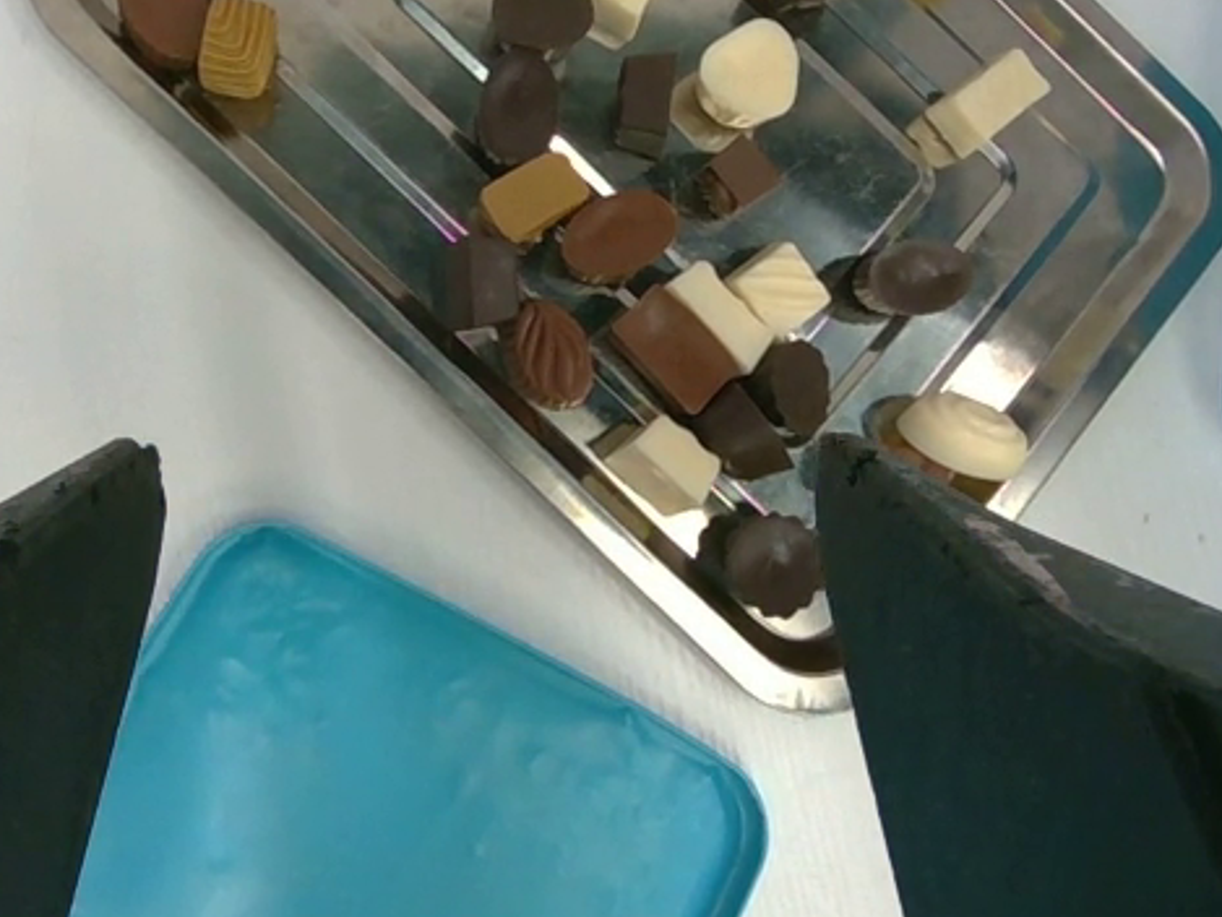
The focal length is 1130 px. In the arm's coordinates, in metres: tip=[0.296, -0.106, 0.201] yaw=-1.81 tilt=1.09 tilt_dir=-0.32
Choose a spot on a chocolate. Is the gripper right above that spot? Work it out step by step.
Chocolate: at (631, 233)
Going straight down, the gripper lands at: (404, 501)
Offset right in the image: about 0.067 m
Offset up in the image: about 0.079 m
Image right, in the arm's axes = (cos(yaw), sin(yaw)) = (cos(-1.81), sin(-1.81)) = (-0.237, -0.972)
Image up, in the arm's axes = (-sin(yaw), cos(yaw)) = (0.972, -0.237)
Move = offset right * image right + offset up * image up = 0.067 * (-0.237, -0.972) + 0.079 * (0.972, -0.237) = (0.061, -0.084) m
New position = tip + move = (0.296, -0.106) + (0.061, -0.084) = (0.357, -0.190) m
Length of the move = sqrt(0.061^2 + (-0.084)^2) = 0.104 m
Lined up (within 0.02 m)? 0.104 >= 0.02, so no
